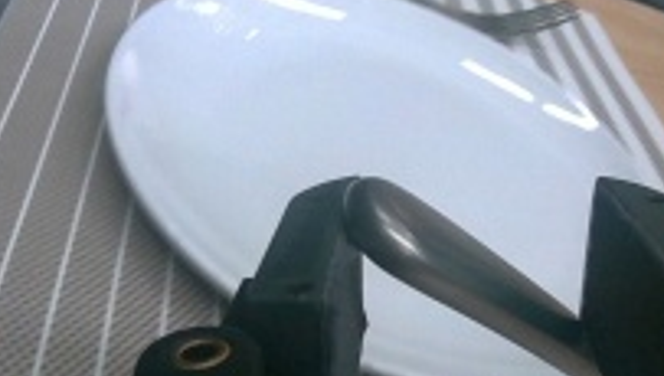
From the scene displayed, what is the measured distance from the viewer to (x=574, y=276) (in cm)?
24.4

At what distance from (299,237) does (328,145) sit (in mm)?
170

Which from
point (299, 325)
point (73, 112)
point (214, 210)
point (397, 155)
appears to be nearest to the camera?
point (299, 325)

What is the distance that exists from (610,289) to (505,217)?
16.8 centimetres

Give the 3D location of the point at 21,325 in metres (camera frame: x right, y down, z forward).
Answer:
(-0.072, 0.032, 0.173)

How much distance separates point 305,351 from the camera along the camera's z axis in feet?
0.25

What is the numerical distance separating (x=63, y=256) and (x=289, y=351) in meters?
0.13

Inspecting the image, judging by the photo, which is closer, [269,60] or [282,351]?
[282,351]

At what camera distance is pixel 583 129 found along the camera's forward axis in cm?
29.9

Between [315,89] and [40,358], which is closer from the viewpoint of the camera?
[40,358]

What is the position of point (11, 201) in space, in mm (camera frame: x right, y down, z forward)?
(-85, 4, 200)

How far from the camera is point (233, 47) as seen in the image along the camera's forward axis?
27.2 centimetres

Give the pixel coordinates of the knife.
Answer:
(462, 292)

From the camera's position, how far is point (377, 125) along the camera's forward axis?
0.902 feet

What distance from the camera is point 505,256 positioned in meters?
0.24

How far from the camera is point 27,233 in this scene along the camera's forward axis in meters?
0.19

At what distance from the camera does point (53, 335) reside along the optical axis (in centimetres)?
17.4

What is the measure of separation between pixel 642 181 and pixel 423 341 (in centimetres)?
14.9
